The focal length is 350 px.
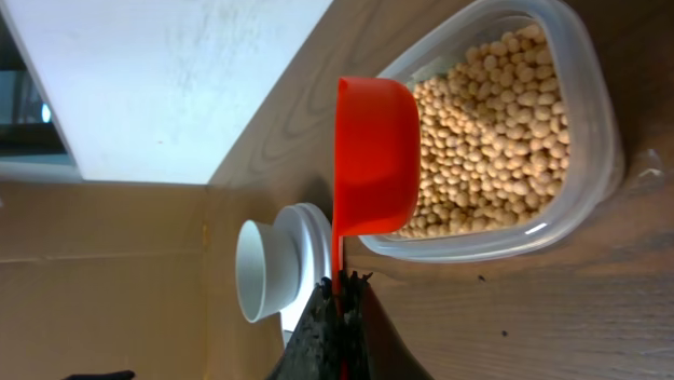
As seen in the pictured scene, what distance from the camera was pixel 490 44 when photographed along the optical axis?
0.587ft

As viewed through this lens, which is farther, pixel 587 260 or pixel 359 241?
pixel 359 241

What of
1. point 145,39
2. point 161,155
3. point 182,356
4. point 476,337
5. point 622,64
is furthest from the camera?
point 182,356

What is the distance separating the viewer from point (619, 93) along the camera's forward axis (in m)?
0.18

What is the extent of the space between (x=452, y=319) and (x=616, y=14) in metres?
0.21

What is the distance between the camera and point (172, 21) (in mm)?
451

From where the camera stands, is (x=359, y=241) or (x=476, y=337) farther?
(x=359, y=241)

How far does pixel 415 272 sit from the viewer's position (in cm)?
29.9

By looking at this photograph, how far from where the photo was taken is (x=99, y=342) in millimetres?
963

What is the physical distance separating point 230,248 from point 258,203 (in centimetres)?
24.4

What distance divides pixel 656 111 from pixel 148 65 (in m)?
0.60

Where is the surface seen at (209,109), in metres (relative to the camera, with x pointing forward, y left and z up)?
(0.688, 0.252, 0.159)

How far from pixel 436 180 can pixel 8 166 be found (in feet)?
4.02

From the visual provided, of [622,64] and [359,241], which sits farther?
[359,241]

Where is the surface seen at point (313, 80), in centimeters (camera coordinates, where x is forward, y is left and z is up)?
(48.4, 3.3, 15.2)

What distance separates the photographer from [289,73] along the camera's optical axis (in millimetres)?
562

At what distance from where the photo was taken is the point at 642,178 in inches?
6.60

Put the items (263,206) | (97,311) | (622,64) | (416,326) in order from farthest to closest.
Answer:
(97,311)
(263,206)
(416,326)
(622,64)

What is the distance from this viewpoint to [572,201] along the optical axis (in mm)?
131

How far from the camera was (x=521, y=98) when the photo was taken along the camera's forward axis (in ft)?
0.54

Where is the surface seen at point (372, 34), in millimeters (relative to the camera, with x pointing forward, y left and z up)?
(365, -38, 164)

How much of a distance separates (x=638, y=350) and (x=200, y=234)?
3.815 ft

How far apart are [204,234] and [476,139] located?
1.12m
